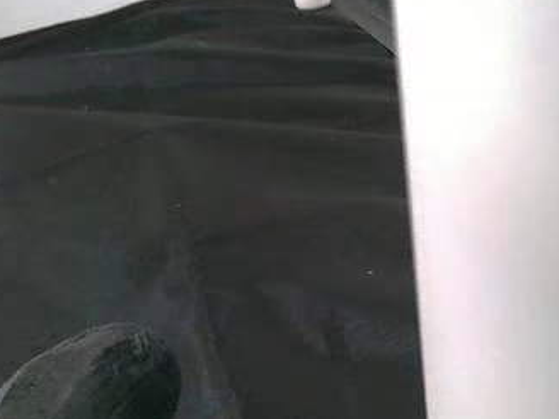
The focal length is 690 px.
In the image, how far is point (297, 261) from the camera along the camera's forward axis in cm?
22.5

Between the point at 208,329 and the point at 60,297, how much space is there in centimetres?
5.8

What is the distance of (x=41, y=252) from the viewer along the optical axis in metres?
0.255

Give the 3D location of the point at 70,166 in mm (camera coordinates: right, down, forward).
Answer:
(-94, -19, 319)

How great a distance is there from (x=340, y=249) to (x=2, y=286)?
0.381 feet

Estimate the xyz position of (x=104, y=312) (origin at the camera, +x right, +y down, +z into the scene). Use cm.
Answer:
(-5.4, 3.2, 21.6)

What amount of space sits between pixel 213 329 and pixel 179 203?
0.265ft

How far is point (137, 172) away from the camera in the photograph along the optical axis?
30.1cm

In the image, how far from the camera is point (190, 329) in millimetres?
203

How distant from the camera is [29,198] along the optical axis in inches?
11.65

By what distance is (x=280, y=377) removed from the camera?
0.180 meters

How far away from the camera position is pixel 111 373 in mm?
81

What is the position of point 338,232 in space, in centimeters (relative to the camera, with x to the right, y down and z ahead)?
(2.0, 0.8, 23.7)

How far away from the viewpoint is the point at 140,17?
1.759ft

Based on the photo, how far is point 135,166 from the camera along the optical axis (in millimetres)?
308
